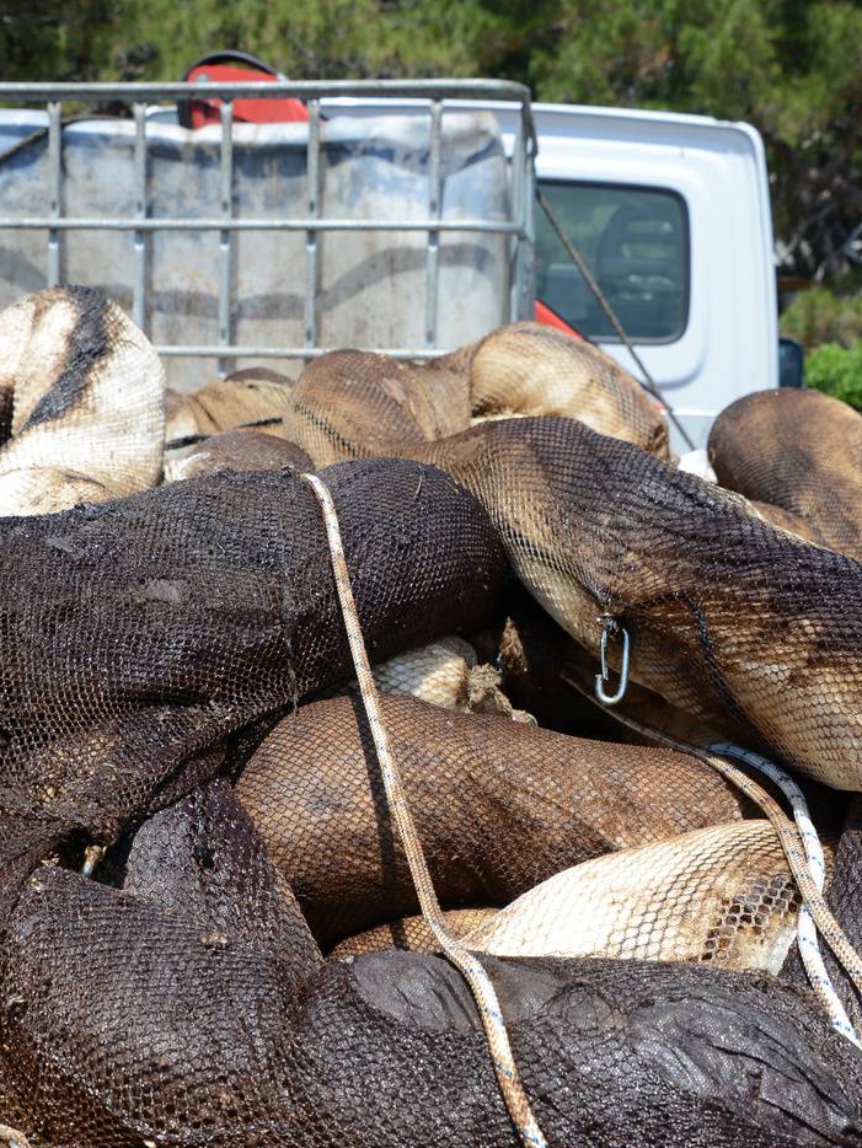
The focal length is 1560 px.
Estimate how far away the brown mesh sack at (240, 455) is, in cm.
336.5
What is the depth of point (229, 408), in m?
4.21
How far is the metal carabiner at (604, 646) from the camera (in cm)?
257.0
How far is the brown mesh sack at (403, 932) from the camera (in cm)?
247.7
